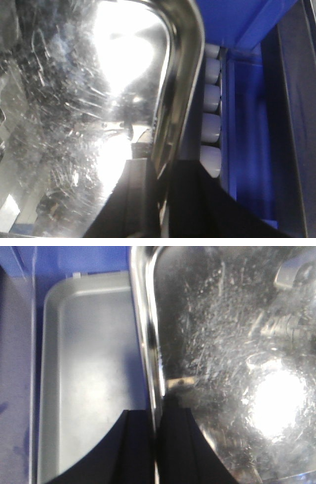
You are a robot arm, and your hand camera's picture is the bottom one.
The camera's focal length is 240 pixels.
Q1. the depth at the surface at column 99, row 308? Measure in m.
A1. 0.258 m, roughly.

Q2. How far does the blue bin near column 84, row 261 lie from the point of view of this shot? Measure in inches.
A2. I'd estimate 9.7 in.

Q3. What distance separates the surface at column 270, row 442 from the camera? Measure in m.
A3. Looks like 0.137 m.

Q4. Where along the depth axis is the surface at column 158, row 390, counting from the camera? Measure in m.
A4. Approximately 0.127 m.

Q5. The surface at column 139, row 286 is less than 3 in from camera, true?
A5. Nope

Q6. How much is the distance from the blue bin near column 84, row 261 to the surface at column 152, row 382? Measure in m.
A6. Roughly 0.174 m in a straight line.

